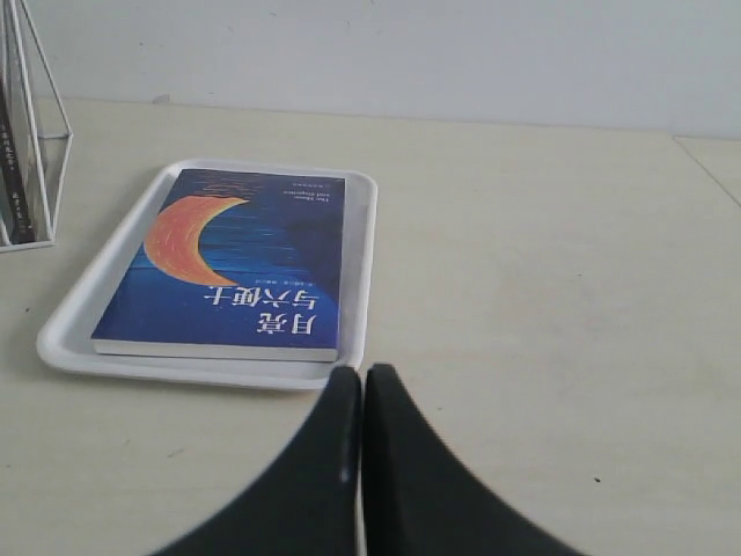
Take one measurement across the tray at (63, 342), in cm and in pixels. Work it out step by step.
Physical size ~ 19.5 cm
Opposite edges: (91, 262), (368, 285)
Apparent size = sqrt((368 - 91)**2 + (285 - 262)**2) = 278 px
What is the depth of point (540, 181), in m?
0.562
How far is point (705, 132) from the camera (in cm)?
67.2
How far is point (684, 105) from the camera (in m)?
0.652
